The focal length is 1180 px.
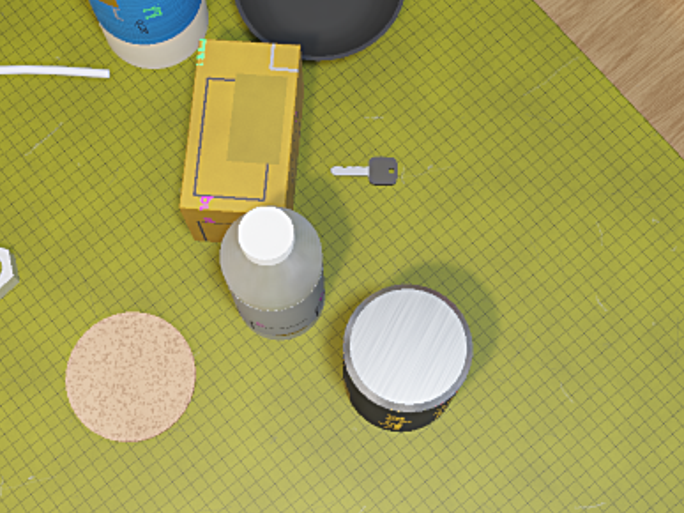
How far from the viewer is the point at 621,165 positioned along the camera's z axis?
0.814m

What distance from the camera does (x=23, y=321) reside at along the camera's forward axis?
0.786 meters

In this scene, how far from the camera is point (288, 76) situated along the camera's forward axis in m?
0.747

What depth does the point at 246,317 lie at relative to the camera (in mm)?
745

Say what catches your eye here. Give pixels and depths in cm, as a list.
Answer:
- coaster [131,377]: 77.3 cm
- can [405,356]: 66.9 cm
